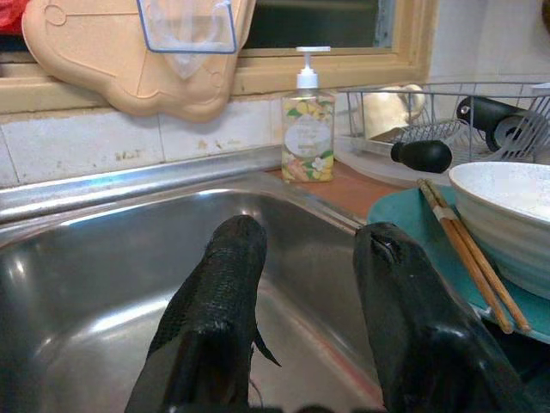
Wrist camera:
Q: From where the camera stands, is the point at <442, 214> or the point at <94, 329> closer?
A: the point at <442, 214>
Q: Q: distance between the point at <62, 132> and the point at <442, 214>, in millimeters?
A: about 460 mm
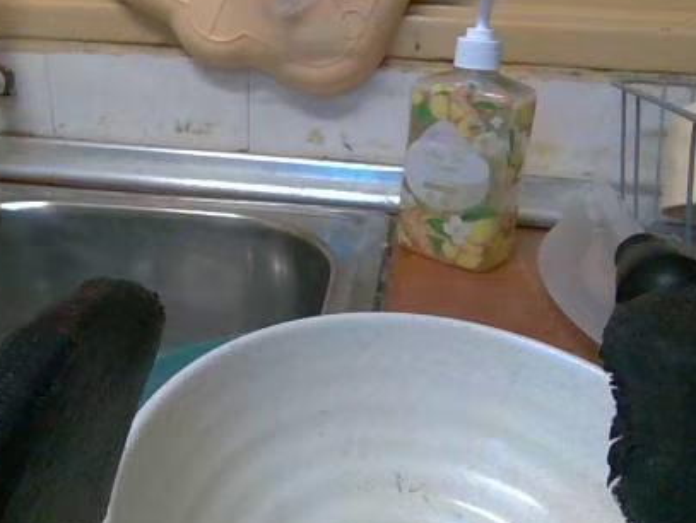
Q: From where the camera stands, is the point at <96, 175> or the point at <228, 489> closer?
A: the point at <228, 489>
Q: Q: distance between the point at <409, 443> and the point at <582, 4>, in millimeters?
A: about 454 mm
